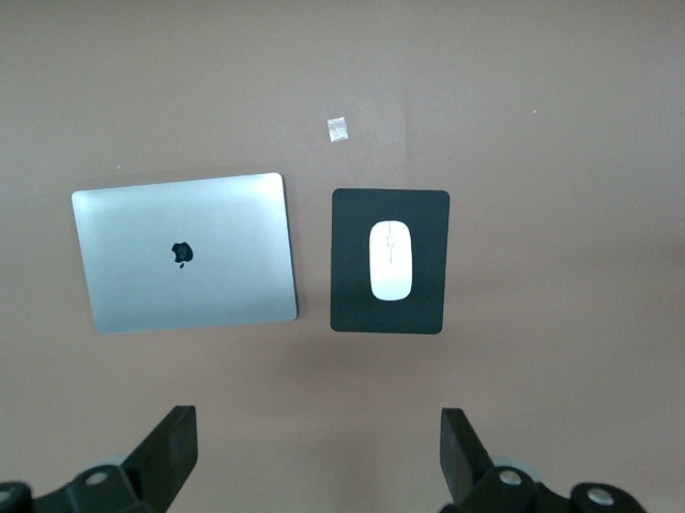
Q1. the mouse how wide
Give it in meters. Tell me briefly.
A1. Maybe 0.059m.

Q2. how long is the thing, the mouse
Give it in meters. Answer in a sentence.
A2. I'd put the mouse at 0.114m.

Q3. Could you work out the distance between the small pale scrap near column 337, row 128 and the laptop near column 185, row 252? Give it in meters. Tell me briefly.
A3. Close to 0.277m.

